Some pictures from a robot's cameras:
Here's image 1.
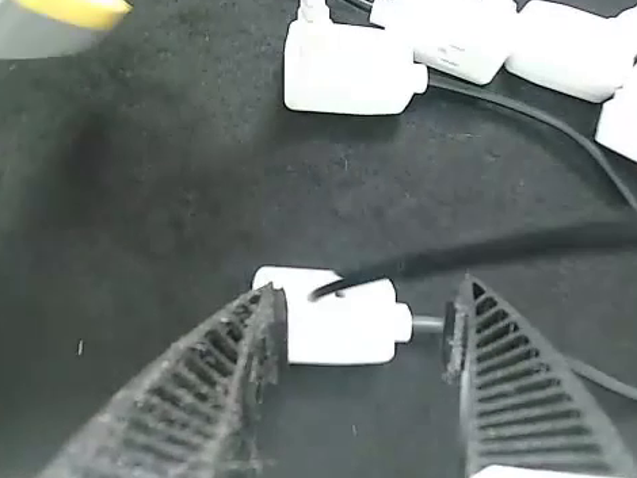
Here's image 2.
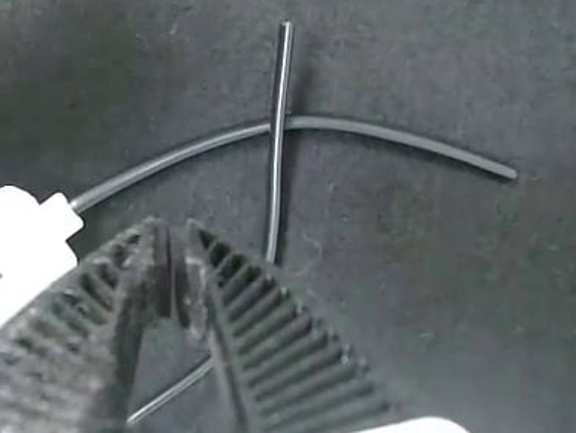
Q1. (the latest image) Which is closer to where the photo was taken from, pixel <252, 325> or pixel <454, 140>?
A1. It looks like pixel <252, 325> is nearer.

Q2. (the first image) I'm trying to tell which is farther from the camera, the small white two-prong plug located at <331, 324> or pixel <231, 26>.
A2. The more distant is pixel <231, 26>.

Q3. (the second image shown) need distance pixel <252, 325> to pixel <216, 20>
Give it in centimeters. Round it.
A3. That's roughly 12 centimeters.

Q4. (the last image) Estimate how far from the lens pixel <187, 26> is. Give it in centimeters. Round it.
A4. That's 19 centimeters.

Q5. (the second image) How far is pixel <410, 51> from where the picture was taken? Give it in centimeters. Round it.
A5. 19 centimeters, roughly.

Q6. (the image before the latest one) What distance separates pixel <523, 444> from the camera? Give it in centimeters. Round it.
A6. 9 centimeters, roughly.

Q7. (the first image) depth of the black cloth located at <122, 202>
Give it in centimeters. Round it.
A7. It's 22 centimeters away.

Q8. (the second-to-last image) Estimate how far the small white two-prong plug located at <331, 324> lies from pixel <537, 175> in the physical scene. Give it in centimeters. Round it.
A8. Around 12 centimeters.

